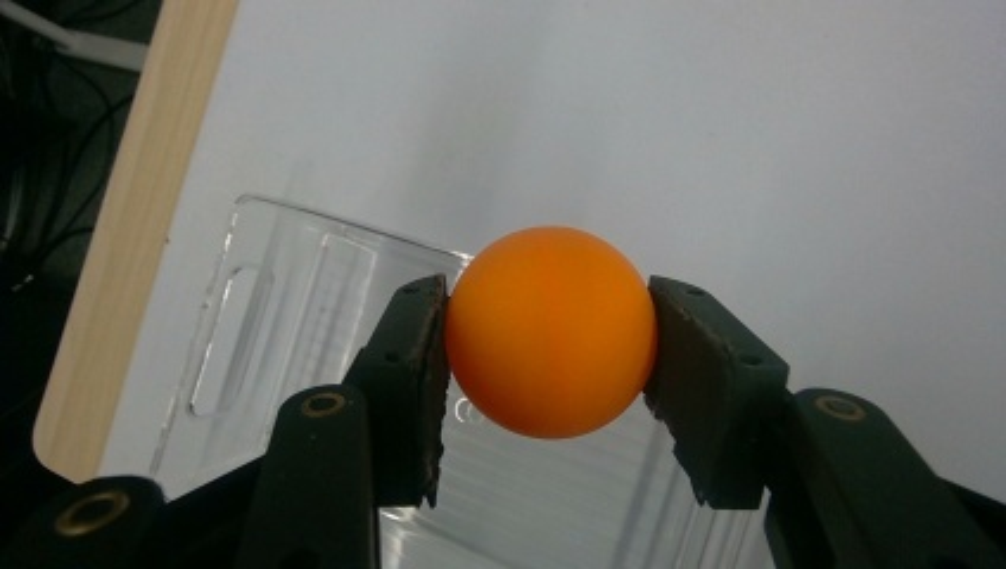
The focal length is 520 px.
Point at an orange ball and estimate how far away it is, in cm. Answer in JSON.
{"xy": [549, 333], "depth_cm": 7.8}
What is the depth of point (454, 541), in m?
0.299
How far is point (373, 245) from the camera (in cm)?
32.8
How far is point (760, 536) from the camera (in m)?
0.255
